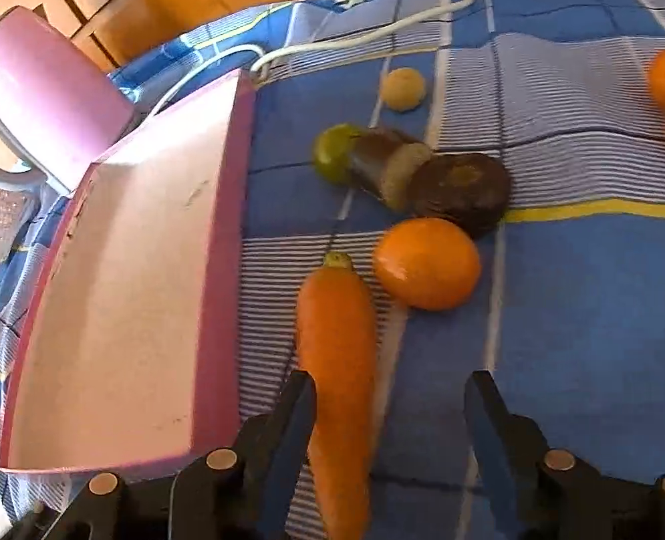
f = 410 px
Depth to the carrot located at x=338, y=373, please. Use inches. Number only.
5.1

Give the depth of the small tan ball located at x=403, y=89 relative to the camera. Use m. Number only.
0.222

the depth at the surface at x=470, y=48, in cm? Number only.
23.8

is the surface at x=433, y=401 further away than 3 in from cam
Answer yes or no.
Yes

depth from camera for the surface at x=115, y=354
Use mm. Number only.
219

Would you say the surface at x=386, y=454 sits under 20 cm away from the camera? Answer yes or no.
Yes

